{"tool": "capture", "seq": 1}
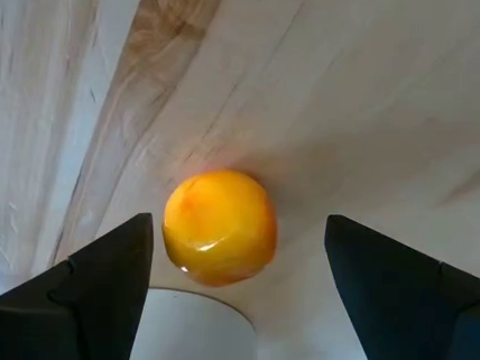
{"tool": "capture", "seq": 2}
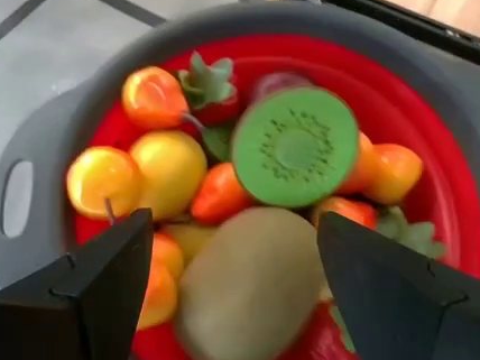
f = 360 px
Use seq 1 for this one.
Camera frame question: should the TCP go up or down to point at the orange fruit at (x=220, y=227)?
Up.

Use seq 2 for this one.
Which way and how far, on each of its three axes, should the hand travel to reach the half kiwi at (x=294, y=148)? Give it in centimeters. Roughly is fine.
Right by 3 cm, up by 1 cm and forward by 4 cm.

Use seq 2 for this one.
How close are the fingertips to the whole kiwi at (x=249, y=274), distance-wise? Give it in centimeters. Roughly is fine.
3 cm.

